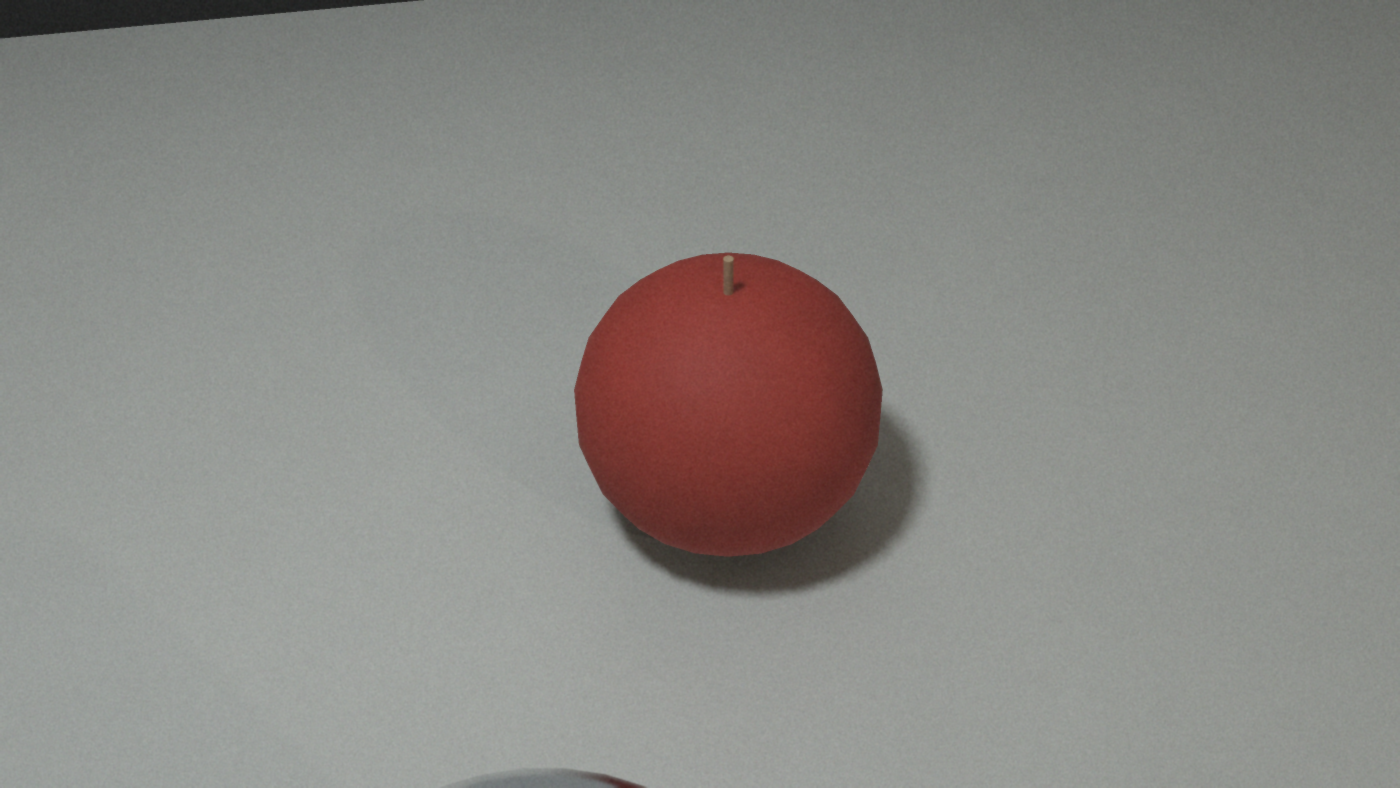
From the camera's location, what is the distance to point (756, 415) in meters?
0.374

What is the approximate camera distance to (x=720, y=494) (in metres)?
0.380

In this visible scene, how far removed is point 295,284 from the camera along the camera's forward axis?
51.2 centimetres

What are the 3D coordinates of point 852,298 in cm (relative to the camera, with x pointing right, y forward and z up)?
(4.8, 50.4, 3.0)

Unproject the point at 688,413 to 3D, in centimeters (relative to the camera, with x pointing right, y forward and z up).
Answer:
(-0.3, 37.5, -0.5)

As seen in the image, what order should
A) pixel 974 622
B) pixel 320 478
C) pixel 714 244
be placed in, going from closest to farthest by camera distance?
pixel 974 622, pixel 320 478, pixel 714 244

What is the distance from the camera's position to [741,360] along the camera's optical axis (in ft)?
1.234

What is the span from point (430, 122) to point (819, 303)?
0.794 feet

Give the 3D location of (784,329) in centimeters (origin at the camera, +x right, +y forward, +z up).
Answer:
(2.0, 38.2, 1.5)

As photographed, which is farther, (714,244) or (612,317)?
(714,244)

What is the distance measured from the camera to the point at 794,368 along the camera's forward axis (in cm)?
37.8

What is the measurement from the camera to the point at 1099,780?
36.9 cm

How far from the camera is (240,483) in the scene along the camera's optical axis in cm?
44.5

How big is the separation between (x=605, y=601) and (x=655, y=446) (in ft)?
0.177

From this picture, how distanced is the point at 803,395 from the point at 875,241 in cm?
16.1

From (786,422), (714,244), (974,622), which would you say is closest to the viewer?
(786,422)

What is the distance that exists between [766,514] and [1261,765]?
129mm

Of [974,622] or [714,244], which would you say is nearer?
[974,622]

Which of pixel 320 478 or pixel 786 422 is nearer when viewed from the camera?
pixel 786 422

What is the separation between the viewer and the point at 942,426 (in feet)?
1.507

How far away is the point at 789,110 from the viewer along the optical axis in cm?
58.8

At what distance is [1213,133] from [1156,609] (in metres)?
0.233

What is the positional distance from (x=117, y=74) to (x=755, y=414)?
35.9 cm
